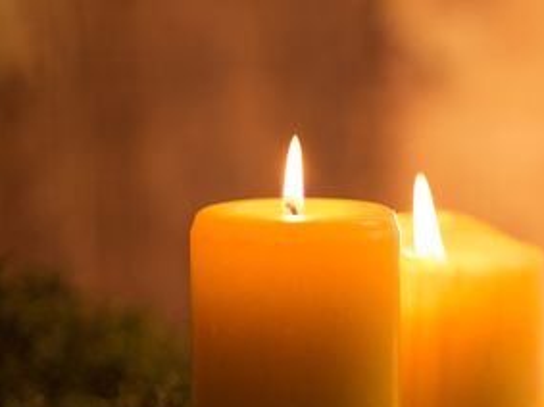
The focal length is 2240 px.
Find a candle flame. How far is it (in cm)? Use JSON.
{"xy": [425, 221], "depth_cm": 79.0}
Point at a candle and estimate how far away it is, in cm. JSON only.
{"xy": [473, 398], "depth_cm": 77.7}
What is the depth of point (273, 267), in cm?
70.8
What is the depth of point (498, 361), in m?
0.780
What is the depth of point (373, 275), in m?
0.720
